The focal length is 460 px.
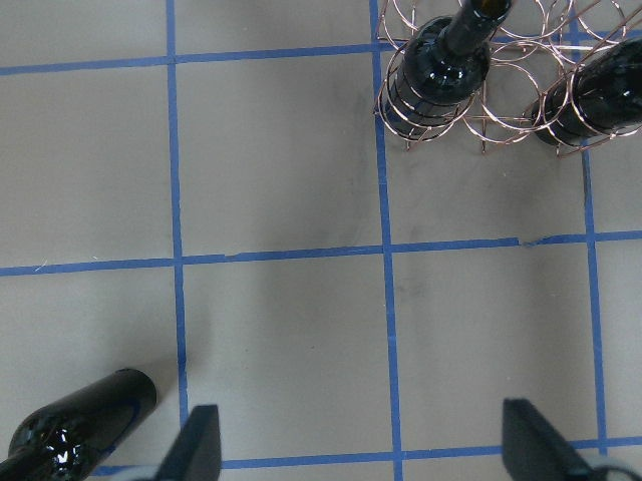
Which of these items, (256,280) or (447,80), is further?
(256,280)

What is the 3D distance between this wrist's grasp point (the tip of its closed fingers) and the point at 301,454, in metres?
0.423

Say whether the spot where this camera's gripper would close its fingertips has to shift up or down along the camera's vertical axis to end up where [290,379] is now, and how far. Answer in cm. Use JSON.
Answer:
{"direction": "down", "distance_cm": 10.5}

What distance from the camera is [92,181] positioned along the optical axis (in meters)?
0.544

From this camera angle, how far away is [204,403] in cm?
53.8

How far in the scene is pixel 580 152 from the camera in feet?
1.778

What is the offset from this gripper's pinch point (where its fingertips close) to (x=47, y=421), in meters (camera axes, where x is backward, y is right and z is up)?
(-0.222, -0.242, -0.093)

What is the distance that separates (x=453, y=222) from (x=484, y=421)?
0.232 meters

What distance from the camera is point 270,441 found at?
0.536m

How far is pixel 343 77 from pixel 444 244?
229mm

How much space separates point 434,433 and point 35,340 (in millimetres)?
478

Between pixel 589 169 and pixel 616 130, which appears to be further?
pixel 589 169

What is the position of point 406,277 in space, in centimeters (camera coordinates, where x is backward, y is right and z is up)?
(-54.0, 9.3, -4.6)

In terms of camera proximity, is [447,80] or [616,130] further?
[616,130]

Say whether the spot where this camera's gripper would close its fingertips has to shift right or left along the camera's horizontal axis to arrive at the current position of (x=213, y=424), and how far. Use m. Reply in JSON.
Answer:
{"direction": "left", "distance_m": 0.044}

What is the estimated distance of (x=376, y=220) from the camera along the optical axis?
54.1 centimetres

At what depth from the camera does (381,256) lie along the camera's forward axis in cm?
54.0

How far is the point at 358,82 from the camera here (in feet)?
1.788

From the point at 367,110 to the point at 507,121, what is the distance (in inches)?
6.46

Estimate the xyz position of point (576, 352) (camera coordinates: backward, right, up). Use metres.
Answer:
(-0.537, 0.290, -0.133)

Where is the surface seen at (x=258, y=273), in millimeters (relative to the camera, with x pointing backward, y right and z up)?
(-541, -80, -42)

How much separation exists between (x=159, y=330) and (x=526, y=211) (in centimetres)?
44.9

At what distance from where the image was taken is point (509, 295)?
1.768 feet

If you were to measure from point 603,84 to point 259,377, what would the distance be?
45.5cm

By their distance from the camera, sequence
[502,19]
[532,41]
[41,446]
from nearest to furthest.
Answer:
1. [502,19]
2. [41,446]
3. [532,41]

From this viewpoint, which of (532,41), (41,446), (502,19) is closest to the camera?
(502,19)

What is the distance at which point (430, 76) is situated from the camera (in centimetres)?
37.5
